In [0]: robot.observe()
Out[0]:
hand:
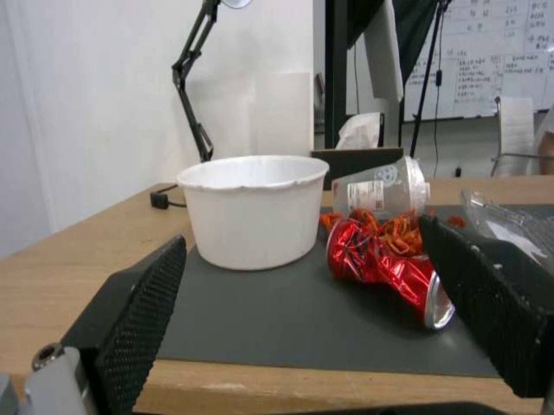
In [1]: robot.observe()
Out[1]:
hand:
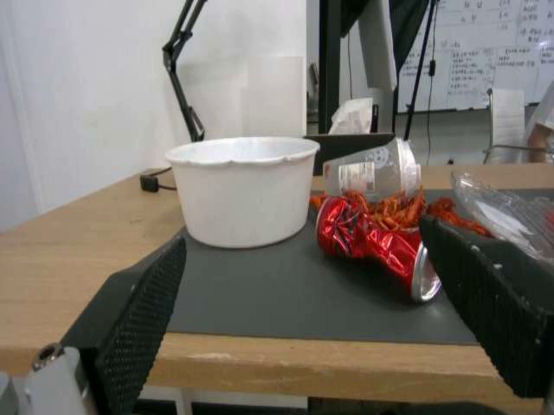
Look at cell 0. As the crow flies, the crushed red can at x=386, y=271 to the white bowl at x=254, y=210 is 155 mm.
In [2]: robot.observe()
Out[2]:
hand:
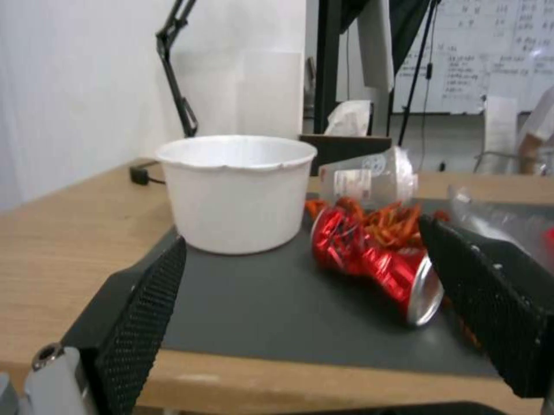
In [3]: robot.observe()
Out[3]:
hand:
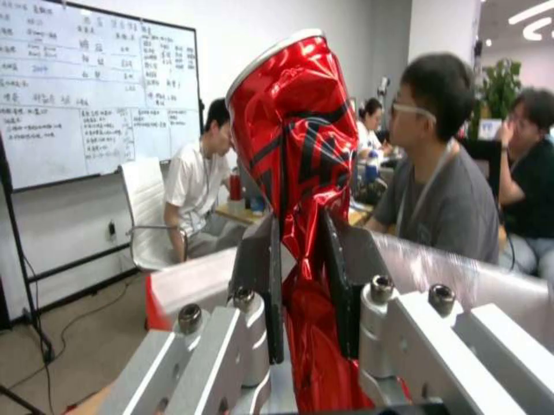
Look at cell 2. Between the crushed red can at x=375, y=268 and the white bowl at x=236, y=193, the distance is 160 mm.
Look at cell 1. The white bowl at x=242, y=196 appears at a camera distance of 336 mm.
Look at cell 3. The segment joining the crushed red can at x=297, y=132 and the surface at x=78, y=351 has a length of 2234 mm.
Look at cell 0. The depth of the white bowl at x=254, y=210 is 335 mm.
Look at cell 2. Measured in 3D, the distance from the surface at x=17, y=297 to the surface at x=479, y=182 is 891 mm.
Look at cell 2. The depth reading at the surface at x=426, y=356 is 216 mm.
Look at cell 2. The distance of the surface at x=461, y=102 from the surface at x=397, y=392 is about 2763 mm.
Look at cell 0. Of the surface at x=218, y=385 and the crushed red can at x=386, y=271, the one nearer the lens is the surface at x=218, y=385.
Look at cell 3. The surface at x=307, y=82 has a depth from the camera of 123 mm.
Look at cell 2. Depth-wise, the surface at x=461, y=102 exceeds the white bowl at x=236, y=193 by 2059 mm.
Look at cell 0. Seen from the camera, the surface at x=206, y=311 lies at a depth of 296 mm.
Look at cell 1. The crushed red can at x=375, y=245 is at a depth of 256 mm.
